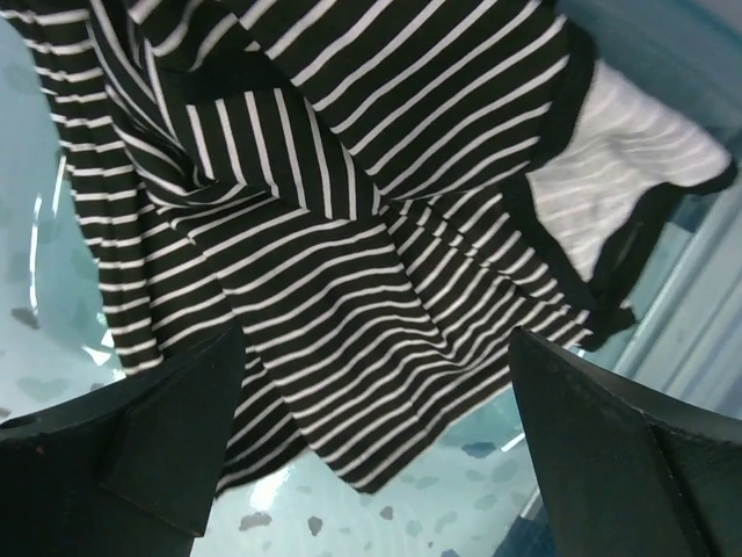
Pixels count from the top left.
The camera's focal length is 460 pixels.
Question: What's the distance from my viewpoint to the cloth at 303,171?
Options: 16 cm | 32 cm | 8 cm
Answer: 16 cm

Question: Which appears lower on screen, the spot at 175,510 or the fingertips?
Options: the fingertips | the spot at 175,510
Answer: the spot at 175,510

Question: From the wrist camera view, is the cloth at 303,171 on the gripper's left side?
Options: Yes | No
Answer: Yes

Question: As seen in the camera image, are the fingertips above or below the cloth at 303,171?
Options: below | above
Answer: below

